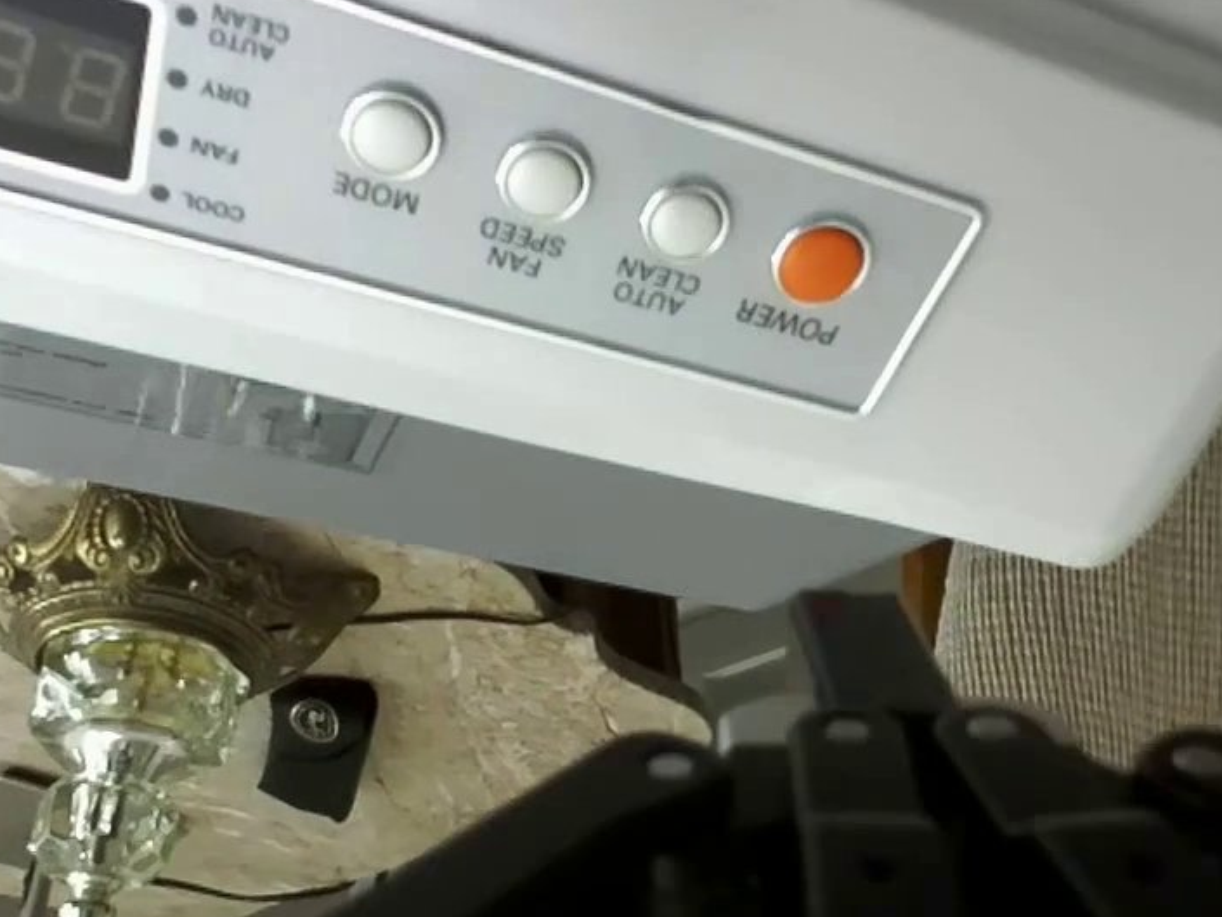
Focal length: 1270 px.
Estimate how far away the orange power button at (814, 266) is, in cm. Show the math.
Actual size ≈ 1.6 cm
Edges: (775, 266), (865, 266)
Apparent size = 865 − 775 = 90 px
Depth = focal length × actual size / apparent size = 1270 × 1.6 / 90 = 22.6 cm
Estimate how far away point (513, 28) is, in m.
0.193
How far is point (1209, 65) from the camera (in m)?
0.223
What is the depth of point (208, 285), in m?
0.217
